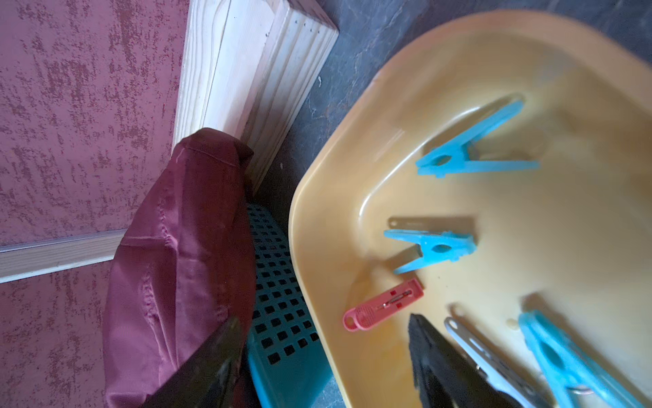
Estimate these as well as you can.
To touch the teal basket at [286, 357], the robot must shift its gripper 2.6 centimeters left, 7.9 centimeters down and 3.6 centimeters forward.
The sideways correction needed to align the end effector with the clothespin at [447, 160] is 7.3 centimeters right.
In the pointing direction, the distance still to close between the jaws and the red clip is 3.4 centimeters.
The lateral correction needed for the red clip is to the right.
The forward distance from the fingertips along the approach axis to the clothespin at [447, 160] is 6.9 centimeters.
